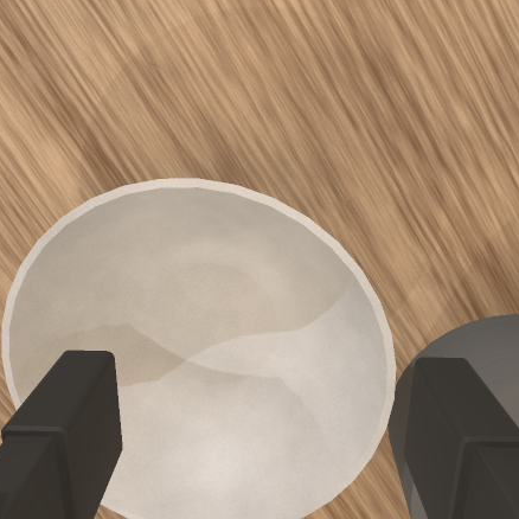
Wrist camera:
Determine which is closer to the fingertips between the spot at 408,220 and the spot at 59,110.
the spot at 408,220
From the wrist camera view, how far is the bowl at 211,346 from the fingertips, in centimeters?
11.9 centimeters
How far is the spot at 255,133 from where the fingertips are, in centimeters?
12.1 centimeters
